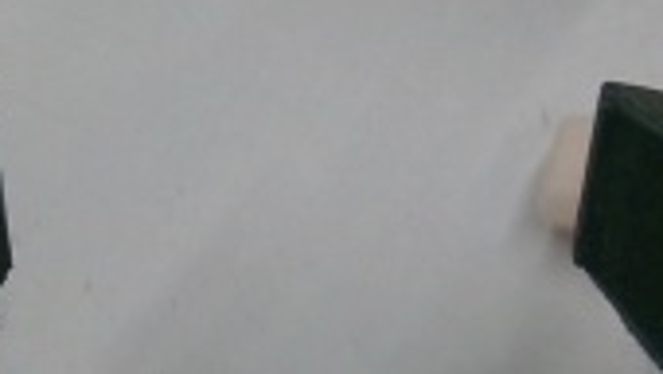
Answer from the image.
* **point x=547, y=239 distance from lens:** 6.2 inches
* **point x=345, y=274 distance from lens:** 6.5 inches
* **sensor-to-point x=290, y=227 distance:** 6.9 inches
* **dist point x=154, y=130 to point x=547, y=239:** 3.8 inches
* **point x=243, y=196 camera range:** 7.2 inches
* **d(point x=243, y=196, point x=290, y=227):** 0.6 inches
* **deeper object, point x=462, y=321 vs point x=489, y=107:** Point x=489, y=107
